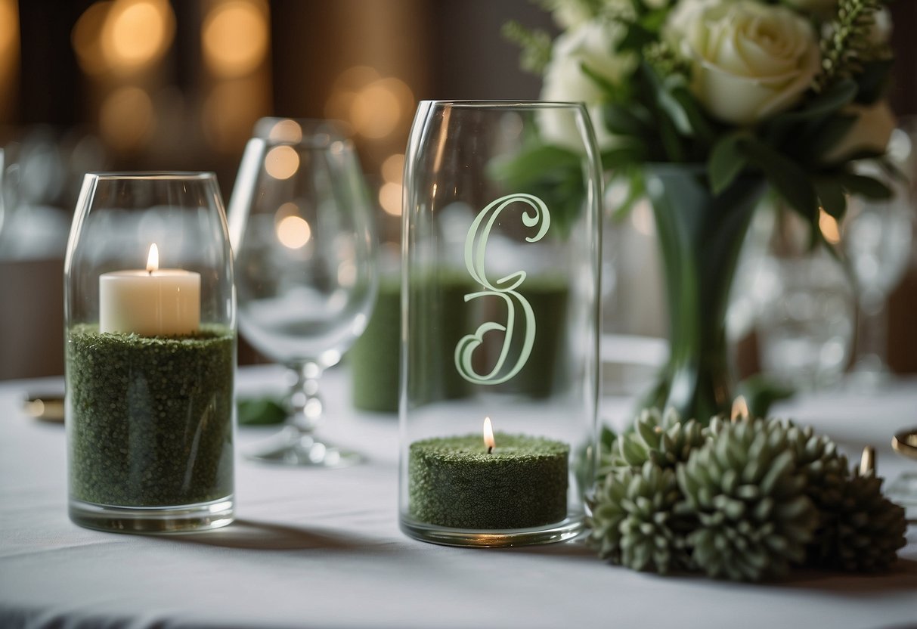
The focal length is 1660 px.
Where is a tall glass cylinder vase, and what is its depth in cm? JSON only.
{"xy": [499, 322], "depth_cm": 76.8}
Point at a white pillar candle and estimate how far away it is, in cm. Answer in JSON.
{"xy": [150, 300], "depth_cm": 76.6}
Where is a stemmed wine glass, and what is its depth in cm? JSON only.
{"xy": [302, 267], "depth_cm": 95.9}
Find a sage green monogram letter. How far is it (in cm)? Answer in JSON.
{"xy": [499, 289], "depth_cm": 76.0}
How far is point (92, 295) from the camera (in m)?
0.781
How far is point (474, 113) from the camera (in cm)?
76.4
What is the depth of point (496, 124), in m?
0.774
